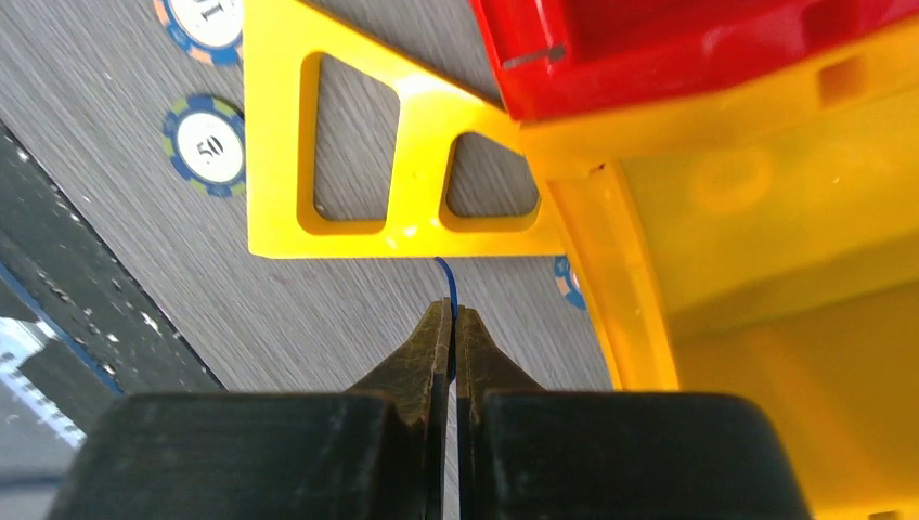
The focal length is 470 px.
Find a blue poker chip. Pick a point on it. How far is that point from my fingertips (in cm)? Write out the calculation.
Where the fingertips would meet: pixel (452, 314), depth ≈ 14.9 cm
Blue poker chip: pixel (202, 125), depth ≈ 17.8 cm
Ahead = object depth − fingertip depth = 17.8 − 14.9 = 2.9 cm
Right of the fingertips ≈ -9.7 cm
Down from the fingertips ≈ -6.9 cm
Distance = √(ahead² + right² + down²) = √(2.9² + (-9.7)² + (-6.9)²) = 12.3 cm
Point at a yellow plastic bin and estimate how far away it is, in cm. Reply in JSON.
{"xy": [732, 195], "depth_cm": 16.2}
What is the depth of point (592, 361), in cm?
20.6
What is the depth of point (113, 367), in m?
0.250
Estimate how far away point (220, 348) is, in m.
0.233
